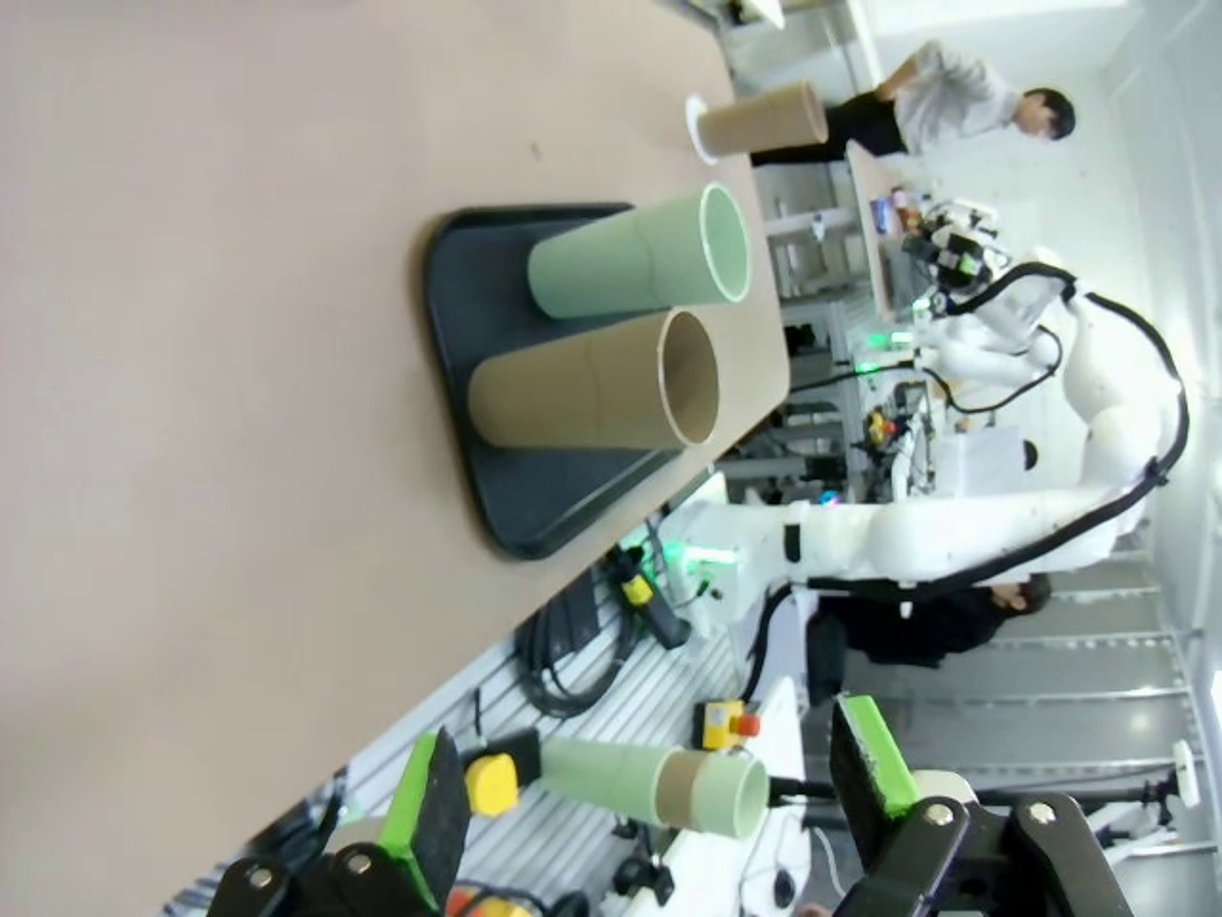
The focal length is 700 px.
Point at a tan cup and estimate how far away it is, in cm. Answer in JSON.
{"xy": [634, 383], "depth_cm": 39.3}
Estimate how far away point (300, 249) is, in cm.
36.1
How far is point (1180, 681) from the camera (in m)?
2.920
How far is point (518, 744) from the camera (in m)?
0.701
